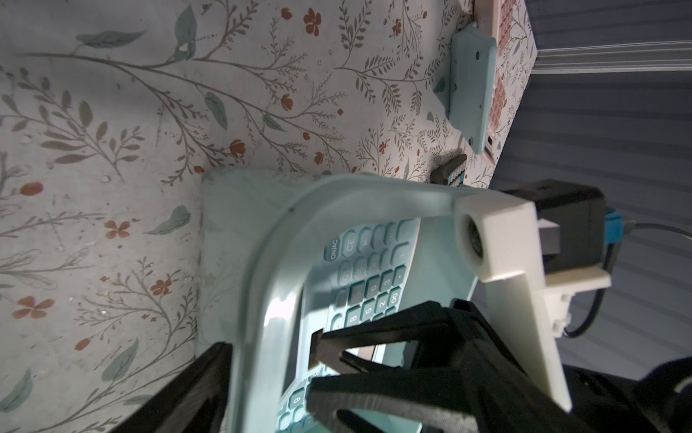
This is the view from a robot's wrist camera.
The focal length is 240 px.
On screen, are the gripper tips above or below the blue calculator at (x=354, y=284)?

below

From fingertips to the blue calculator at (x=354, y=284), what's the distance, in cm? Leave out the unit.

9.0

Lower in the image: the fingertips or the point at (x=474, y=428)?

the point at (x=474, y=428)

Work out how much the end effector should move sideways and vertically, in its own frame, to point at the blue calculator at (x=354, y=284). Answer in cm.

0.7 right / 3.9 down

